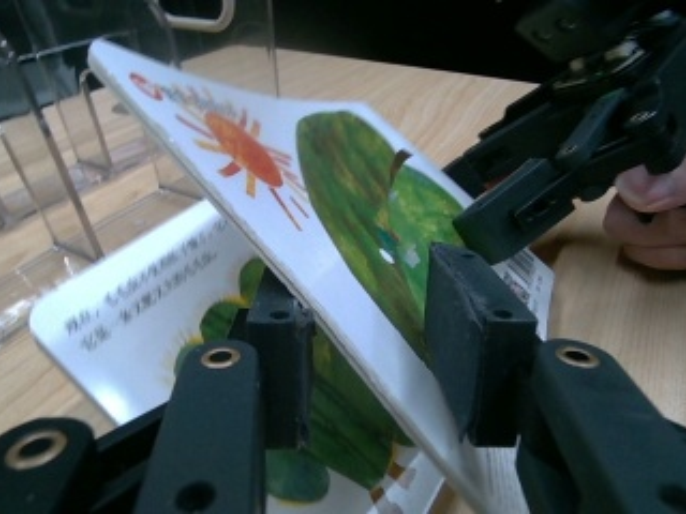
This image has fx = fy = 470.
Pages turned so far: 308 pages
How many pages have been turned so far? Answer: So far, 308 pages have been turned.
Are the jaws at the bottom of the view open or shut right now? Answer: They are partly open, with part of a book between them.
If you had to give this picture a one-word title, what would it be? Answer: Reading
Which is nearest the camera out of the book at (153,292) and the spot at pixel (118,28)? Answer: the book at (153,292)
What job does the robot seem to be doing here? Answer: Opening or closing a picture book
